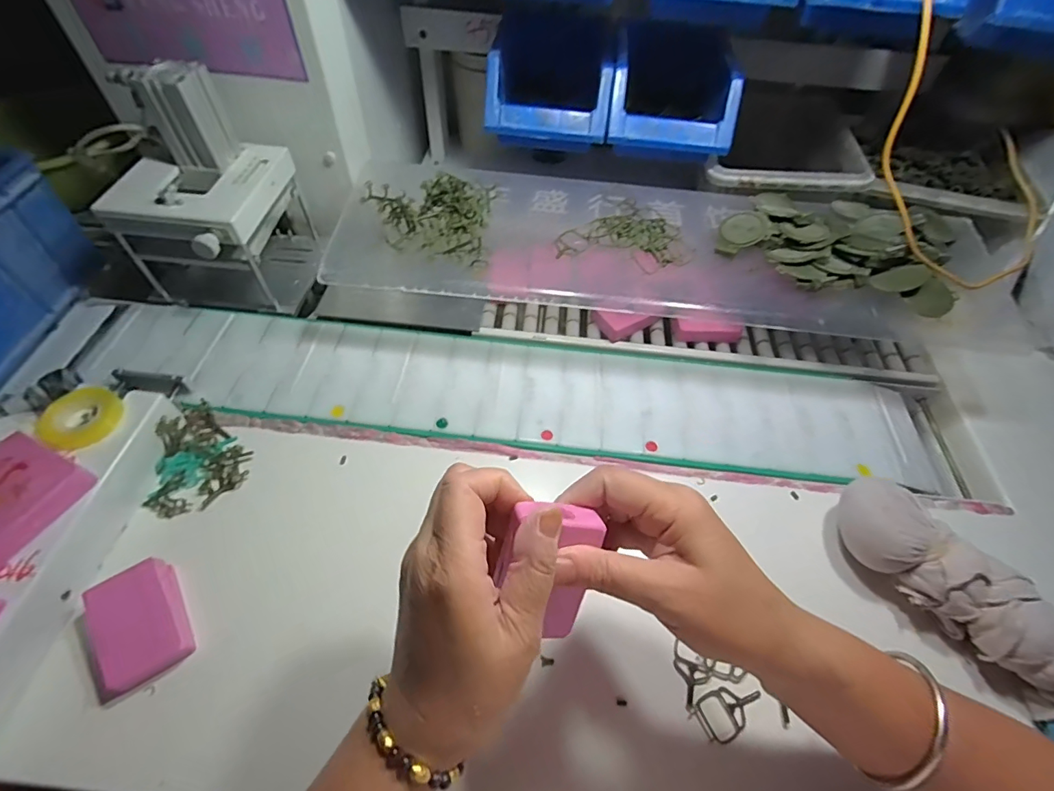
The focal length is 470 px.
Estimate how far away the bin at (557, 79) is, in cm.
52.4
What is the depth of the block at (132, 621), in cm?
32.2
